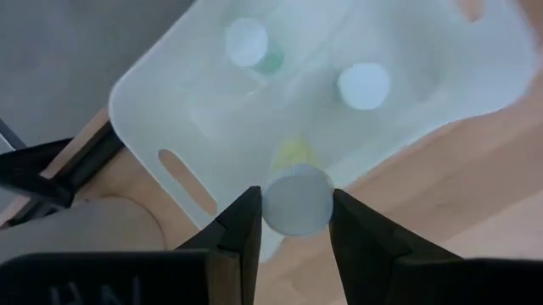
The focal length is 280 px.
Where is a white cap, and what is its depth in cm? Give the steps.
Position in the image: (295, 199)
Edges: (262, 200), (333, 200)
Span in the image = 333 - 262 = 71 px
True span ≈ 2.4 cm
Depth = focal length · true span / span in the image = 280 · 2.4 / 71 = 9.5 cm
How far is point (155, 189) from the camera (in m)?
0.262
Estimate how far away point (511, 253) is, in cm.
23.1
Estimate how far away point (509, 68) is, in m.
0.134
